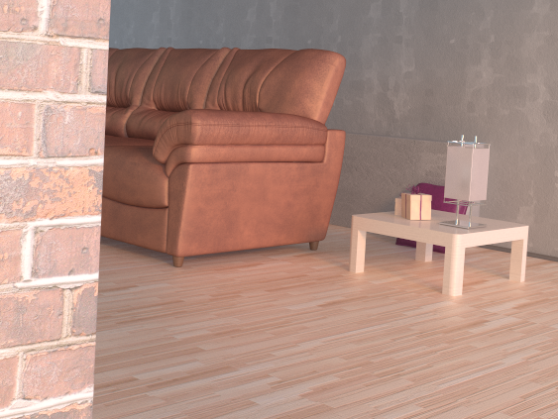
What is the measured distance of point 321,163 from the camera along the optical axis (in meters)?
4.06

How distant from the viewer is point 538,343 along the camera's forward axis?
279cm

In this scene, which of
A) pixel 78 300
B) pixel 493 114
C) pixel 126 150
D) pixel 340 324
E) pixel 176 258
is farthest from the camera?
pixel 493 114

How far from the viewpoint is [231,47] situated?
232 inches

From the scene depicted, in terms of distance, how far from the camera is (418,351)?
2.63m

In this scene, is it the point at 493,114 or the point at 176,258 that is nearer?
the point at 176,258

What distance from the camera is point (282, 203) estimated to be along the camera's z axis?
394 centimetres

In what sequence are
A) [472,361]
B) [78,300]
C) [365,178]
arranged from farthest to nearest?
[365,178] → [472,361] → [78,300]

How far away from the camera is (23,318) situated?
33.9 inches

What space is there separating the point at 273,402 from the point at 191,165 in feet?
5.13

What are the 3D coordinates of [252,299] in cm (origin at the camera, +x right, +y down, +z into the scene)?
(-9, 32, 316)

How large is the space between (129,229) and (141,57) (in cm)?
155

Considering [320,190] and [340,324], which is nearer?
[340,324]

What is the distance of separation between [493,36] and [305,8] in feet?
4.46

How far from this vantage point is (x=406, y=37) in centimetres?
485

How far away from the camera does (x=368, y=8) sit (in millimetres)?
5035

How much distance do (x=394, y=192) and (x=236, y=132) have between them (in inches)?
56.3

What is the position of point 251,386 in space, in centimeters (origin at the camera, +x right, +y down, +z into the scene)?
(-7, 44, 223)

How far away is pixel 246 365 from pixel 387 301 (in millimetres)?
968

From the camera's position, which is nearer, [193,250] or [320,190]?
[193,250]

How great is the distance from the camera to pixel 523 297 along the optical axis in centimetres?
344

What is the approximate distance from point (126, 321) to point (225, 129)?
3.48 feet

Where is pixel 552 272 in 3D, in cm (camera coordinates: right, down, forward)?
(123, 28, 398)
